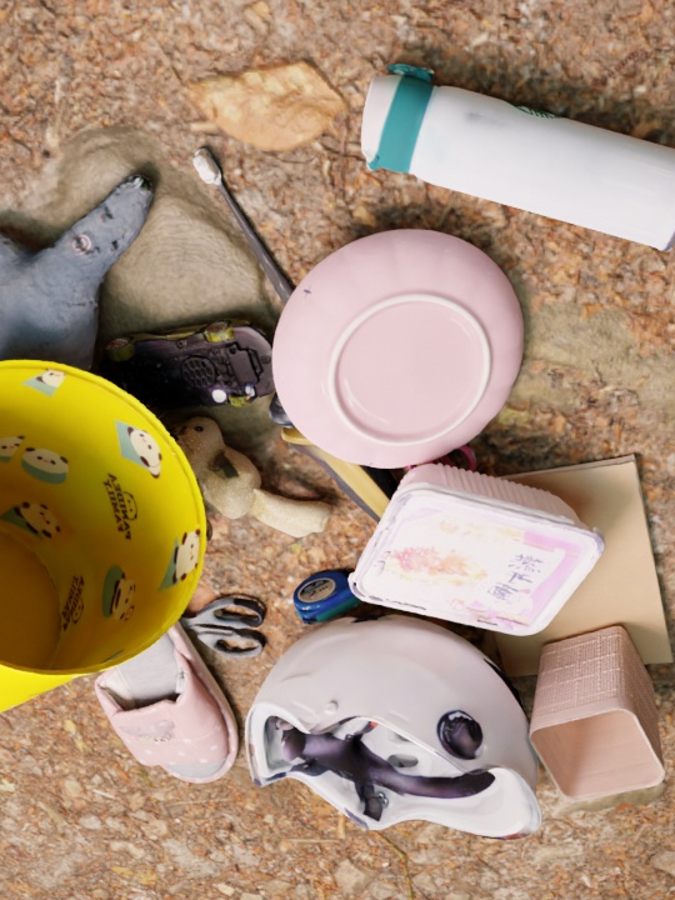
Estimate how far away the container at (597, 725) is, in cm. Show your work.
Endpoints: (598, 629), (598, 799)
True size ≈ 14.4 cm
Size in pixels = 799 - 629 = 170 px
Focal length ≈ 1150 px
Distance from the camera = focal length × true size / size in pixels = 1150 × 14.4 / 170 = 97.4 cm
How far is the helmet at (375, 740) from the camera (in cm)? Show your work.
Endpoints: (244, 727), (527, 727)
True size ≈ 24.3 cm
Size in pixels = 527 - 244 = 283 px
Distance from the camera = focal length × true size / size in pixels = 1150 × 24.3 / 283 = 98.7 cm
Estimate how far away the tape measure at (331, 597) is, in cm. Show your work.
Endpoints: (294, 606), (350, 587)
True size ≈ 5.1 cm
Size in pixels = √((350 - 294)² + (606 - 587)²) = 59 px
Distance from the camera = focal length × true size / size in pixels = 1150 × 5.1 / 59 = 99.4 cm
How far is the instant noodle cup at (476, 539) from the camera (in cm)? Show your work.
Endpoints: (377, 526), (585, 578)
True size ≈ 17.0 cm
Size in pixels = √((585 - 377)² + (578 - 526)²) = 214 px
Distance from the camera = focal length × true size / size in pixels = 1150 × 17.0 / 214 = 91.4 cm
